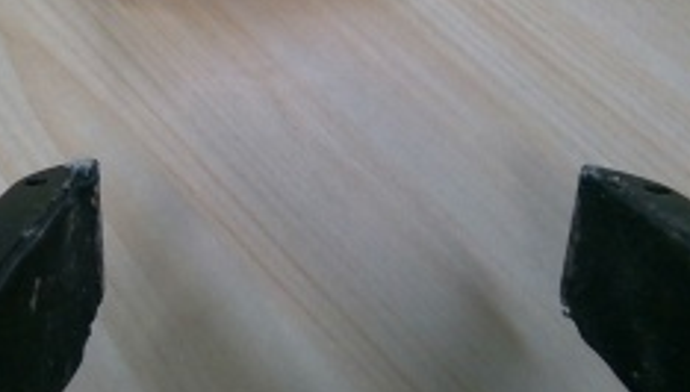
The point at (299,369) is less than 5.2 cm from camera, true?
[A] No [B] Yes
A
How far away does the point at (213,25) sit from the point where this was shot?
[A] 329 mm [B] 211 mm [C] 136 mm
C
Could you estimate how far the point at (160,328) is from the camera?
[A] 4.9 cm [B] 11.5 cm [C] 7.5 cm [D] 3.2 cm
B
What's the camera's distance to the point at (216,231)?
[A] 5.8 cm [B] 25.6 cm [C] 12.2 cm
C
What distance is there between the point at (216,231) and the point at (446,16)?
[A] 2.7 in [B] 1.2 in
A
